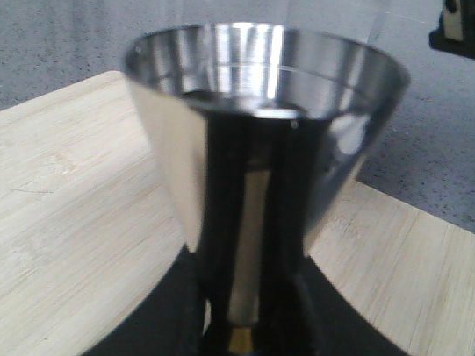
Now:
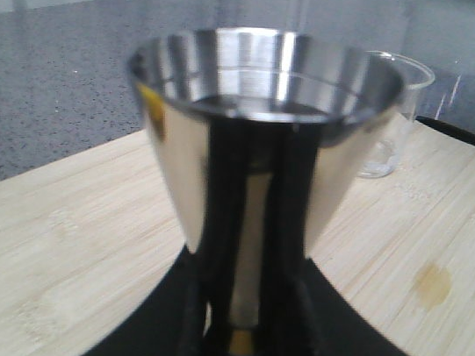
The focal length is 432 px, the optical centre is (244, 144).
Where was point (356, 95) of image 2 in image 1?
moved
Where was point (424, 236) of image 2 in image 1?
hidden
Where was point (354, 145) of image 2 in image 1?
moved
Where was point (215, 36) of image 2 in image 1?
moved
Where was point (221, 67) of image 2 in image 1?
moved
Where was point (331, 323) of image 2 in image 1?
on the gripper
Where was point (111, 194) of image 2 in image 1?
out of view
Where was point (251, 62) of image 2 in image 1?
moved
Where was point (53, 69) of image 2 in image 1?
out of view
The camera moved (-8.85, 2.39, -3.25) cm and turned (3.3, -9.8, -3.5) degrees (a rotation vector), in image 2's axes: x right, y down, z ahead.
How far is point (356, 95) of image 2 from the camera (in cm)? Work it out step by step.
Match in image 1: it moved, so can't triangulate
Depth ≈ 10.4 cm
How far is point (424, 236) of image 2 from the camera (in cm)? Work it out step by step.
Match in image 1: hidden, so can't triangulate
Depth ≈ 22.0 cm
